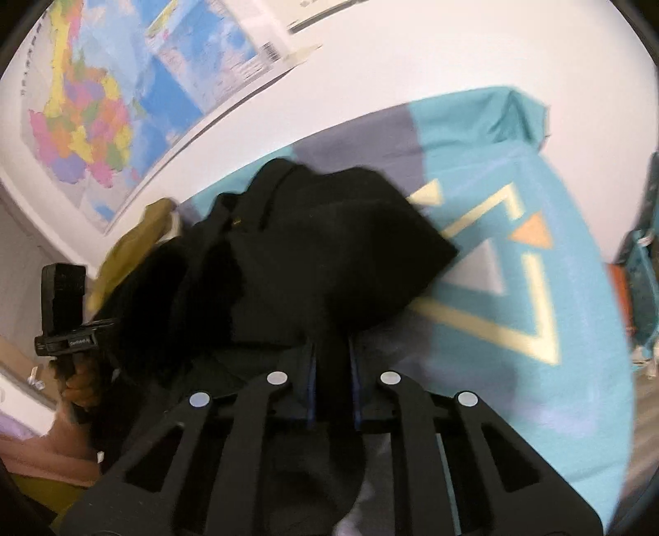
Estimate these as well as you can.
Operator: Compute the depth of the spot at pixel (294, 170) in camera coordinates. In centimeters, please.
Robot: About 26.1 cm from the camera.
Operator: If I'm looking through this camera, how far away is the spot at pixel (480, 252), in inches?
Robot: About 5.8 in from the camera.
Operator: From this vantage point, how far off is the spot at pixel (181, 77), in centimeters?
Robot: It's roughly 24.2 cm from the lens.
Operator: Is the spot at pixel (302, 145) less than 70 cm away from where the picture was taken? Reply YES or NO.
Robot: YES
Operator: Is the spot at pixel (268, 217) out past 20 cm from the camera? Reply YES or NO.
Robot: YES
